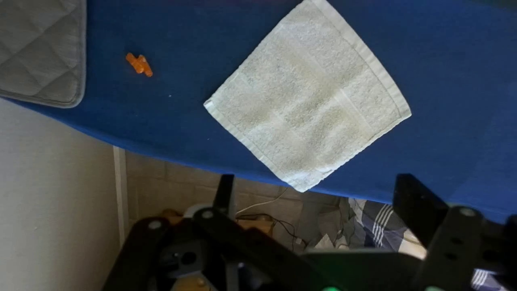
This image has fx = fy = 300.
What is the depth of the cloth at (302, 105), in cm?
44.6
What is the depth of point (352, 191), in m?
0.514
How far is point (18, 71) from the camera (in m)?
0.420
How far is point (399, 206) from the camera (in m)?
0.156
